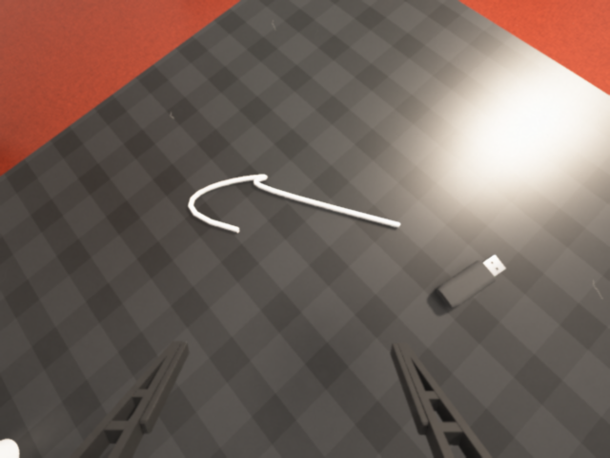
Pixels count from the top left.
Could you estimate how far the plug at (470, 281) is from the camera?
Answer: ~202 millimeters
What's the depth to the surface at (58, 14)?
Answer: ~1441 millimeters
Compute the depth of the surface at (50, 222) in camera coordinates.
Answer: ~248 millimeters
